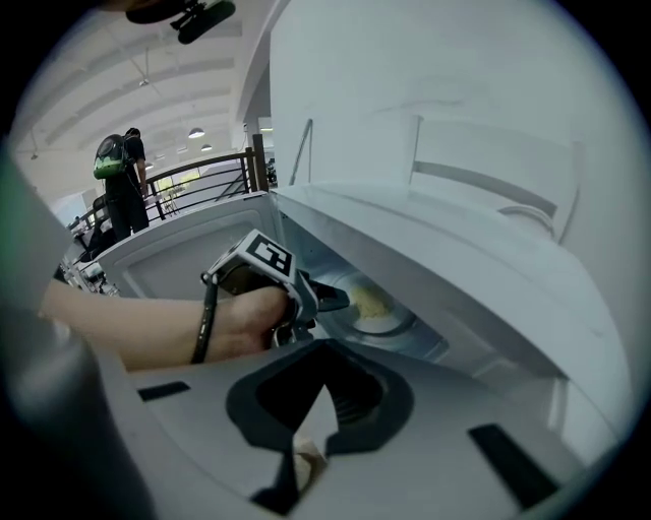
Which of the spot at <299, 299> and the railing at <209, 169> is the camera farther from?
It's the railing at <209, 169>.
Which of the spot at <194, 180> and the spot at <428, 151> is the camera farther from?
It's the spot at <194, 180>.
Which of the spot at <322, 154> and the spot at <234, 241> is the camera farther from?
It's the spot at <322, 154>.
